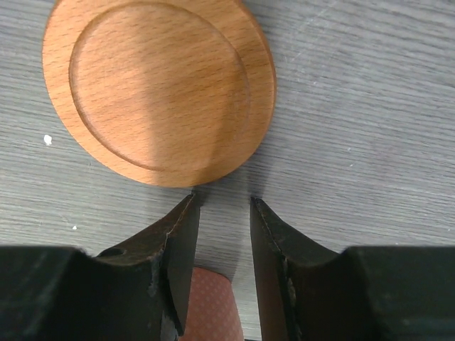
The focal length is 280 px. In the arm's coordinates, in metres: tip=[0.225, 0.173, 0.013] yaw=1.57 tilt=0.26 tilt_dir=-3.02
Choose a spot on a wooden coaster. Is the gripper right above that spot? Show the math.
Wooden coaster: at (161, 85)
Going straight down, the gripper lands at: (223, 201)
Gap right in the image: about -0.023 m
Gap up in the image: about 0.066 m
Image right, in the arm's axes = (cos(yaw), sin(yaw)) = (cos(1.57), sin(1.57)) = (0.001, 1.000)
Image up, in the arm's axes = (-sin(yaw), cos(yaw)) = (-1.000, 0.001)
Move = gap right * image right + gap up * image up = -0.023 * (0.001, 1.000) + 0.066 * (-1.000, 0.001) = (-0.066, -0.023) m
New position = tip + move = (0.225, 0.173) + (-0.066, -0.023) = (0.159, 0.150) m
Length of the move = sqrt((-0.066)^2 + (-0.023)^2) = 0.070 m
Lined up (within 0.02 m)? 0.070 >= 0.02, so no
